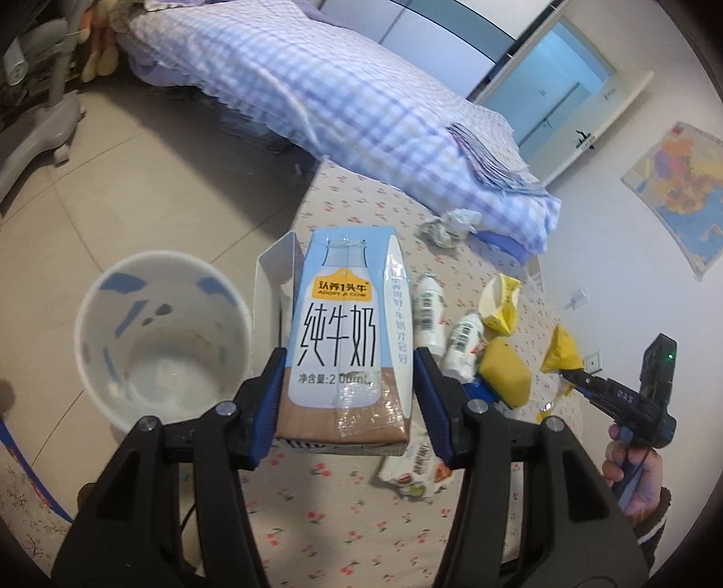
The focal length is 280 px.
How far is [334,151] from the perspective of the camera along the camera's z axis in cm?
52.1

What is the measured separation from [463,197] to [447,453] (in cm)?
46.7

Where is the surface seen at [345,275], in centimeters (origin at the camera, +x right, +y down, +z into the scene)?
(-0.2, -0.4, 12.5)

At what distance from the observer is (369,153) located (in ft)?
1.626

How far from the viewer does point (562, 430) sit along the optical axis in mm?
56

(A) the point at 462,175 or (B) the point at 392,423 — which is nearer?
(B) the point at 392,423

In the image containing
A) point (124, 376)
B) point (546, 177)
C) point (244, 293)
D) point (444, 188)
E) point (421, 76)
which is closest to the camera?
point (124, 376)

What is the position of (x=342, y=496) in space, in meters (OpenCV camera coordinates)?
(-0.007, 0.184, 0.191)

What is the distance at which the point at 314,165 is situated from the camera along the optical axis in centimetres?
91.6

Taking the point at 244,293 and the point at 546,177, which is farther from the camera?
the point at 546,177

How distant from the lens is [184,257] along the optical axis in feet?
0.807

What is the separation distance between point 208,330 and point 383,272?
30.5 cm

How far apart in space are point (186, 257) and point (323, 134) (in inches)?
15.69

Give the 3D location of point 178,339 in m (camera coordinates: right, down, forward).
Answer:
(-0.256, 0.082, 0.352)

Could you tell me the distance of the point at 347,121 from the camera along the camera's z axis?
49.0 cm

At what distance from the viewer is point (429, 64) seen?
5.401 ft

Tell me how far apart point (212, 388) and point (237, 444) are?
0.351 meters

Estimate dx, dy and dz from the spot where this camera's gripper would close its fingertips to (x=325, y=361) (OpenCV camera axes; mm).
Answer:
(-9, -7, -31)

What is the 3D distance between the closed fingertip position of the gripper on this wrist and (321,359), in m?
0.033

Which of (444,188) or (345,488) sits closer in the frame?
(345,488)

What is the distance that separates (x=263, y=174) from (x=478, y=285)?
699 mm

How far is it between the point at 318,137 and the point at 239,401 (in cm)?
55.6

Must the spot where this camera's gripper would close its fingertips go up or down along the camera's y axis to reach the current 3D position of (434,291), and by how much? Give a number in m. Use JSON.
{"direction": "up", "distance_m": 0.026}

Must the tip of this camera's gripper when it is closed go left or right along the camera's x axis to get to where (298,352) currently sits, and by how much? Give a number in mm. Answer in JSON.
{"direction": "left", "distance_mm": 20}

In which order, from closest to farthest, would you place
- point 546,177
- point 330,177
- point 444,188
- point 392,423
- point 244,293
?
point 392,423 → point 330,177 → point 444,188 → point 244,293 → point 546,177

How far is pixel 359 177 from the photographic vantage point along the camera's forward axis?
0.446 meters

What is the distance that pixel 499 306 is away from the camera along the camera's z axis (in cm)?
42.4
